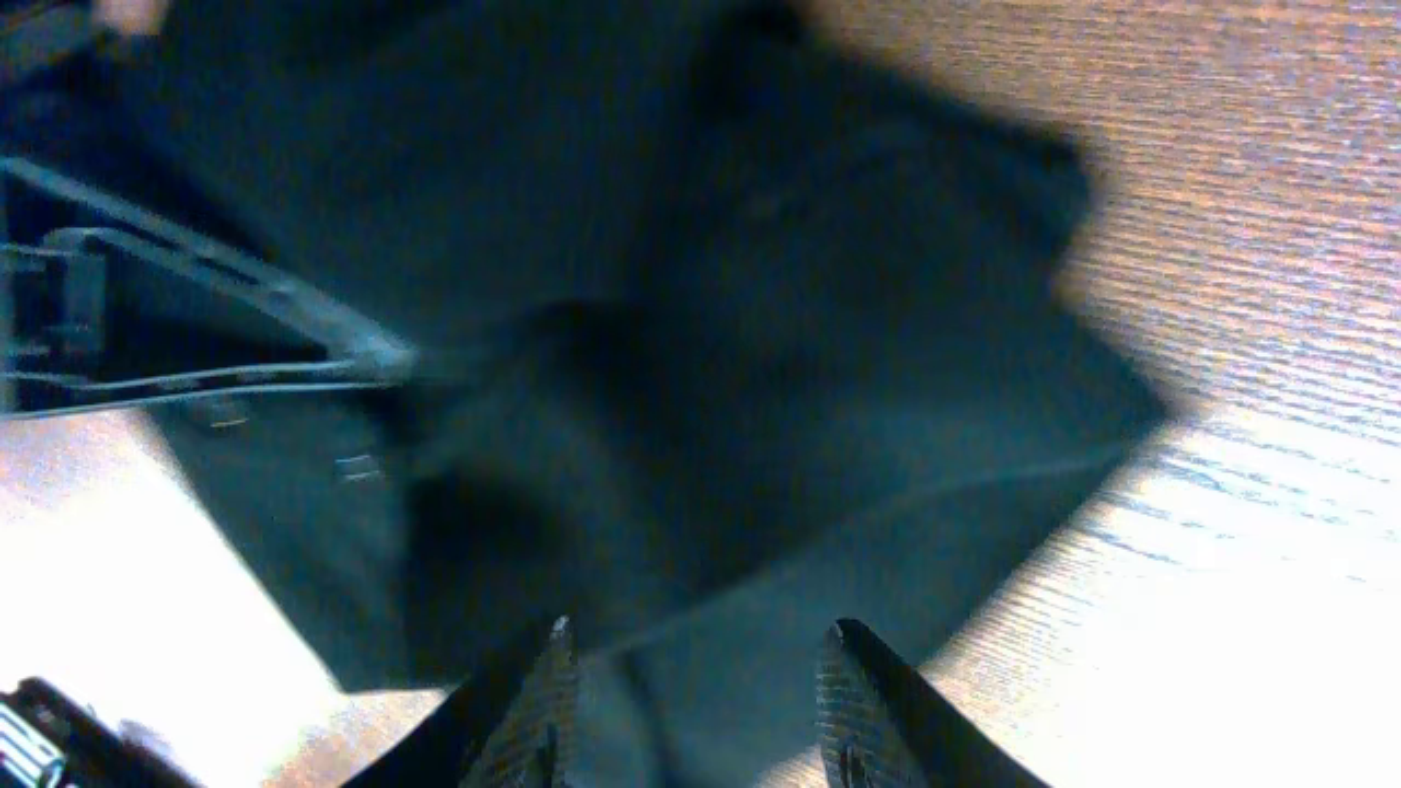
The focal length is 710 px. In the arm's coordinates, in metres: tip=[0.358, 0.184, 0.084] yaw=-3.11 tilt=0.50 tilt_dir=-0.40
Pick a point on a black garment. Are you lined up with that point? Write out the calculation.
Black garment: at (760, 414)
Spot straight below the gripper: (858, 460)
Gap right in the image ≈ -0.025 m
Gap up in the image ≈ 0.009 m
Image right, in the arm's axes = (cos(yaw), sin(yaw)) = (cos(-3.11), sin(-3.11)) = (-1.000, -0.032)
Image up, in the arm's axes = (-sin(yaw), cos(yaw)) = (0.032, -1.000)
Move = gap right × image right + gap up × image up = -0.025 × (-1.000, -0.032) + 0.009 × (0.032, -1.000) = (0.025, -0.008) m
Goal = tip + move = (0.358, 0.184) + (0.025, -0.008) = (0.383, 0.176) m
Length of the move = √(0.025² + (-0.008)²) = 0.026 m
Lined up (within 0.02 m)? 0.026 ≥ 0.02, so no
